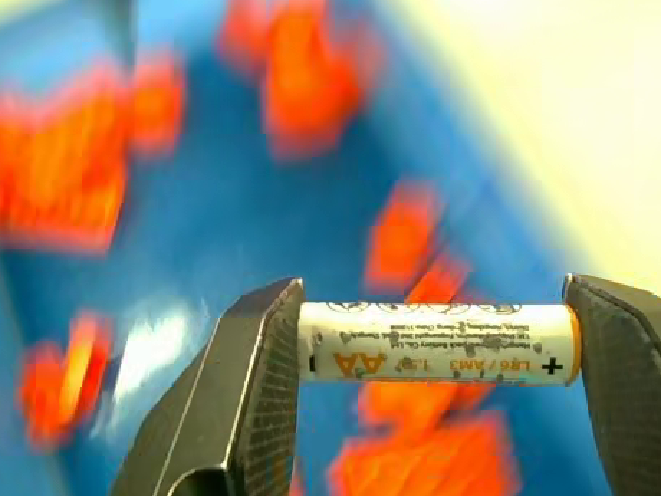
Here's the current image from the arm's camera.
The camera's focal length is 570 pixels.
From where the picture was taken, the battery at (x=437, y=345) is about 9.4 cm away.
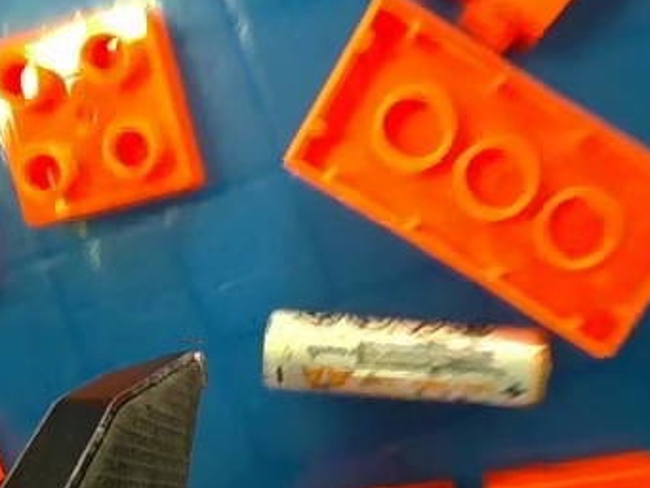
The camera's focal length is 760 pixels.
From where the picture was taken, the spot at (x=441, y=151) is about 11.9 cm away.
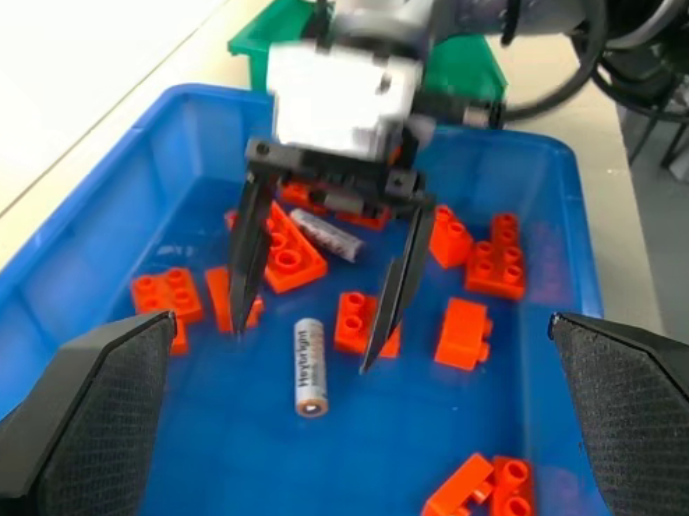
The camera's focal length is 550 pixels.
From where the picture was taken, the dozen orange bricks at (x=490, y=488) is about 20.8 cm away.
